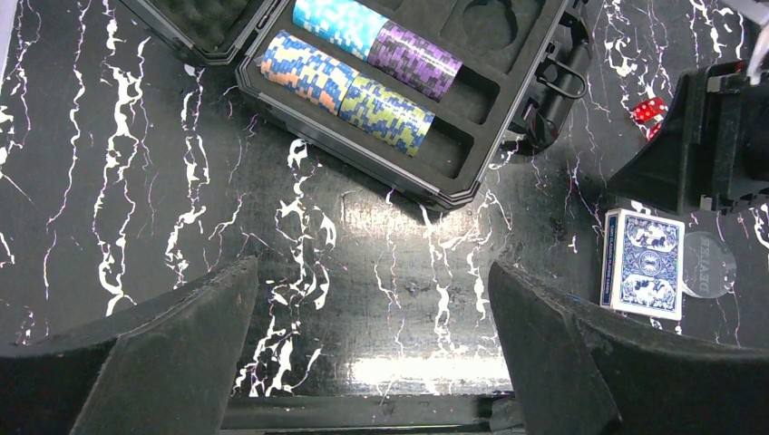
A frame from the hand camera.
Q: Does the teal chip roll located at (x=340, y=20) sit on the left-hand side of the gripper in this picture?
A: Yes.
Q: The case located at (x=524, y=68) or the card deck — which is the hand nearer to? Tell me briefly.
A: Should be the case.
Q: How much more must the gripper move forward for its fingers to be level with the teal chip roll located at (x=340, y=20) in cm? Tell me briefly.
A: About 22.6 centimetres along the axis.
